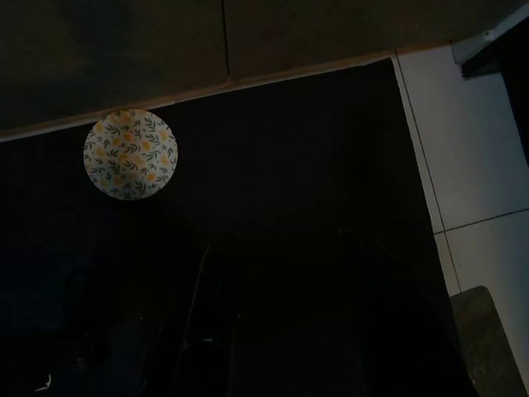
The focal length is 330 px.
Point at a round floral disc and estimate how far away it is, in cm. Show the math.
Pixel: (131, 153)
Opposite edges: (83, 154), (178, 154)
Size in the image = 178 - 83 = 95 px
True size ≈ 19.2 cm
Depth = focal length · true size / size in the image = 330 · 19.2 / 95 = 66.7 cm
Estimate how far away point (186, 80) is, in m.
0.591
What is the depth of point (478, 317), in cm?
72.2
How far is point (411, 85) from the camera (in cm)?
75.8
